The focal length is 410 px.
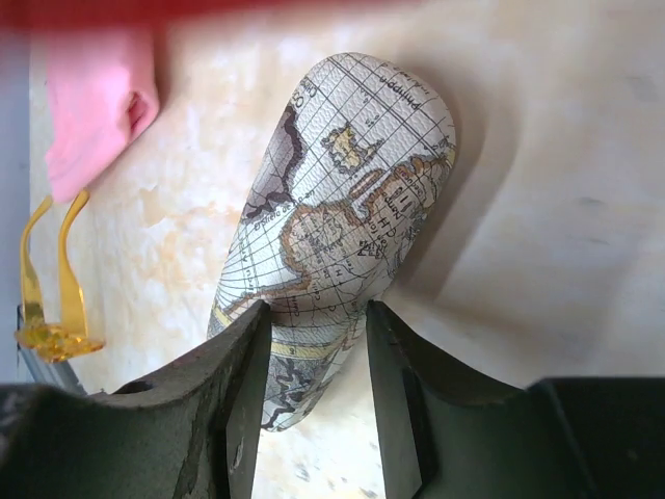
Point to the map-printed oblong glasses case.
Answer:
[343, 198]

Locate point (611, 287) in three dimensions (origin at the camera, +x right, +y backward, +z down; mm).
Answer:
(77, -111, 9)

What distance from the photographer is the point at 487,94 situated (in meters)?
0.128

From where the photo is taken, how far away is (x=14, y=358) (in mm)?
629

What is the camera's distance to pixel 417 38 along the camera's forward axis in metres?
0.142

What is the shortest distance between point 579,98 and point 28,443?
13.5 centimetres

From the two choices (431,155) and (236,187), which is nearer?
(431,155)

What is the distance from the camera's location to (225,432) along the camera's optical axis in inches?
2.97

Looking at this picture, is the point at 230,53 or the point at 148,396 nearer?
the point at 148,396

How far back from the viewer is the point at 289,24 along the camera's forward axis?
0.183 meters

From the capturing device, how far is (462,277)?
0.139 meters

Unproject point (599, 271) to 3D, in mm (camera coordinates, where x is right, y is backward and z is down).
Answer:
(74, -112, 5)

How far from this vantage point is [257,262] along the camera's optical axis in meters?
0.146

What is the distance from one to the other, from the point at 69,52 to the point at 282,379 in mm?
302

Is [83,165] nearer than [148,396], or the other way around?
[148,396]

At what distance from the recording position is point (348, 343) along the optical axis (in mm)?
153

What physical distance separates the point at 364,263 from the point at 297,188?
32 mm
